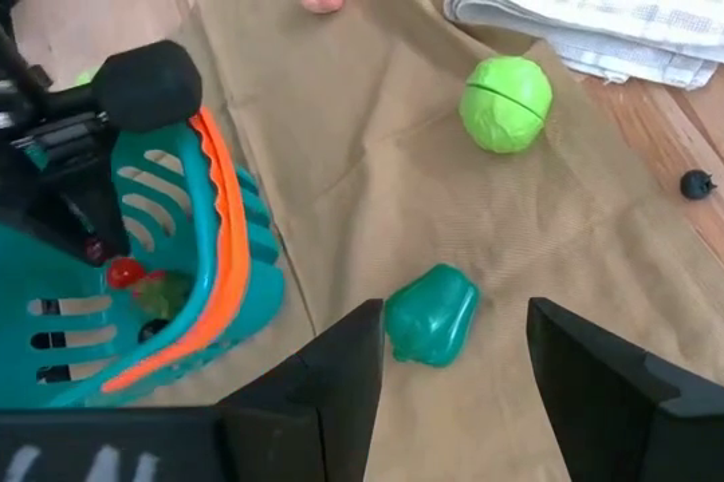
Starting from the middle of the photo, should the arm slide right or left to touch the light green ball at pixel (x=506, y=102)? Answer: Right
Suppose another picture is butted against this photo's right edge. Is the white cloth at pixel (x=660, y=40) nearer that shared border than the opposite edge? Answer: Yes
